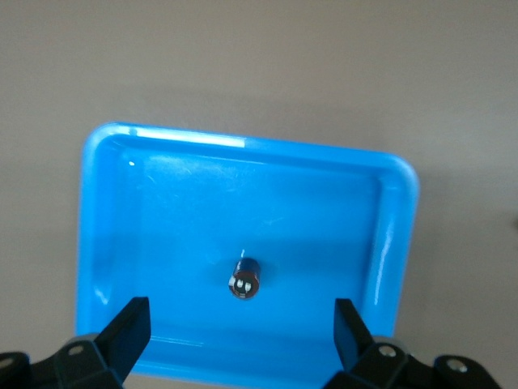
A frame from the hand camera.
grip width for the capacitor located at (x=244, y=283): 2.8 cm
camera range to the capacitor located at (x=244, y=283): 30.5 cm
